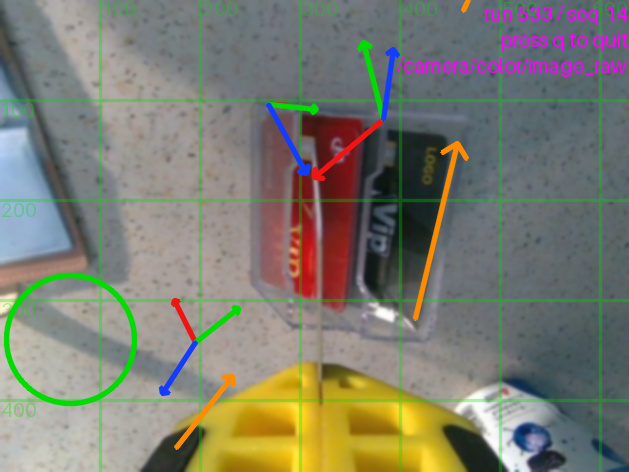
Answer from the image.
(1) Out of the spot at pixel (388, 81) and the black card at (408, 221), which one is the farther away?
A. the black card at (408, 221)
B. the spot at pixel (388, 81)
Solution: B.
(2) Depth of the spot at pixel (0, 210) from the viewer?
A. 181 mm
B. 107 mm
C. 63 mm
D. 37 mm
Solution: A.
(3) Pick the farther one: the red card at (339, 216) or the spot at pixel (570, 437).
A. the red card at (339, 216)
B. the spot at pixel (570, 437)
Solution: B.
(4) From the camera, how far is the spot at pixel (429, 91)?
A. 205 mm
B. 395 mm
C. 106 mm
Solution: A.
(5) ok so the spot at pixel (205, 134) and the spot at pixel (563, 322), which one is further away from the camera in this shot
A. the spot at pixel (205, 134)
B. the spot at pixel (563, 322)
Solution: B.
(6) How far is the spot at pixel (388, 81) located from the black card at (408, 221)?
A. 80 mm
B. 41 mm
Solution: A.
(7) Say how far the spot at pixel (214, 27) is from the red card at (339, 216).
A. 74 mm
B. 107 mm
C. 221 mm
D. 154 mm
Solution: B.
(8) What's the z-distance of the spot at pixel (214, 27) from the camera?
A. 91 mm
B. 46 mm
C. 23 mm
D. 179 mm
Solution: D.
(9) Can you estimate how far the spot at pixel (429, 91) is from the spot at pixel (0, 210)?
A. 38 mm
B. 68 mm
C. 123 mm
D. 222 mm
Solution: D.
